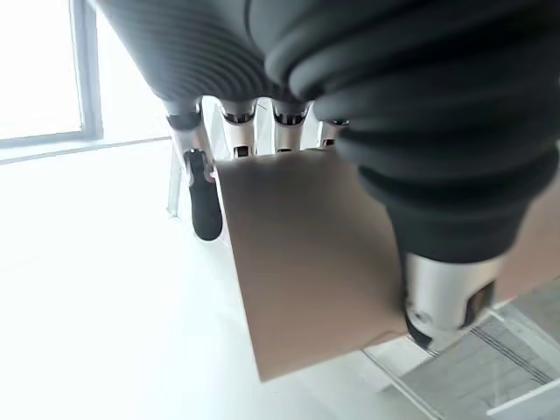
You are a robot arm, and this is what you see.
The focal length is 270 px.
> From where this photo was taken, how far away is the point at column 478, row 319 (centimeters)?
8.8cm
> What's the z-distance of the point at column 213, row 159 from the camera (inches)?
5.2in
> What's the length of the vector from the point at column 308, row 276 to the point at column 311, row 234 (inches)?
0.6in
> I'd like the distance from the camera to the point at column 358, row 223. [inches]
3.8in
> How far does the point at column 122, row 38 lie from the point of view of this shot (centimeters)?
7.2cm
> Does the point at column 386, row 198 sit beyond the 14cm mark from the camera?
no
